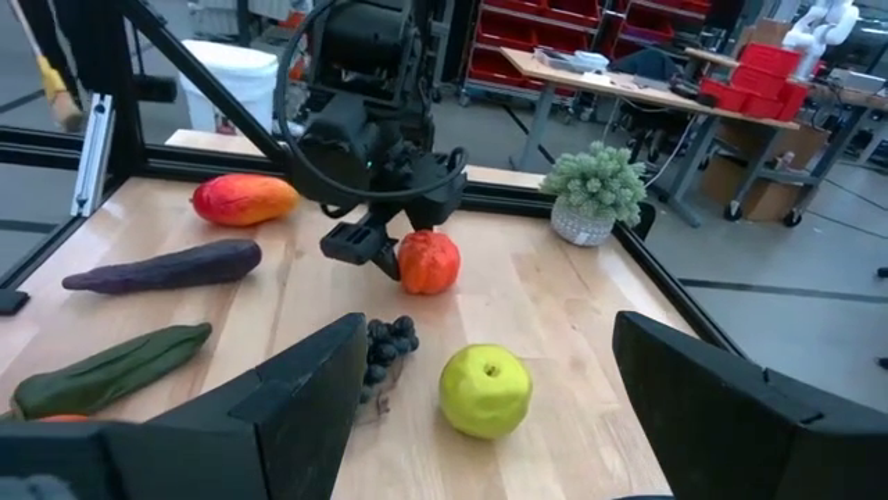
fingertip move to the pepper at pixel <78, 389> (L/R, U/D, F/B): 10.4 inches left, 5.5 inches down and 6.2 inches forward
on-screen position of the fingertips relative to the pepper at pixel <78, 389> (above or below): above
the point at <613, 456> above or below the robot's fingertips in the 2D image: below
